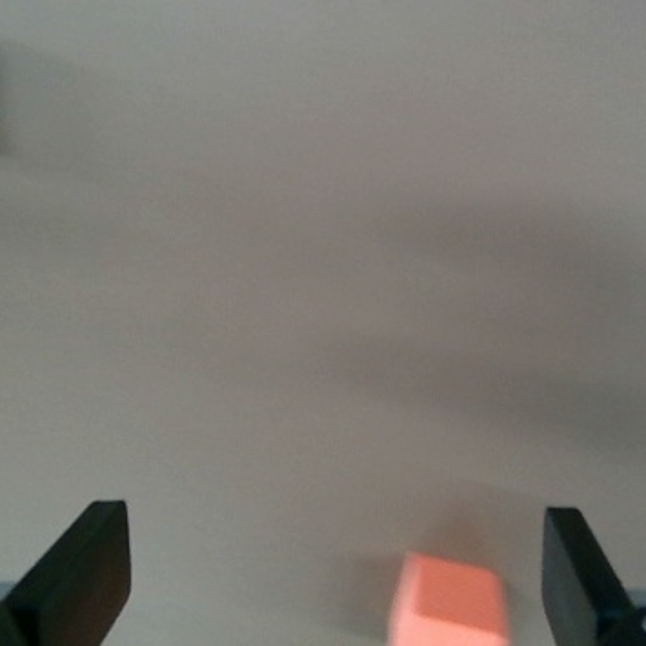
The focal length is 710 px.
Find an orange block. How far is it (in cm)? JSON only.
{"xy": [446, 628], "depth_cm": 43.6}
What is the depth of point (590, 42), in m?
0.384
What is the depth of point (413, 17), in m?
0.384
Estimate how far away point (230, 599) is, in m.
0.509
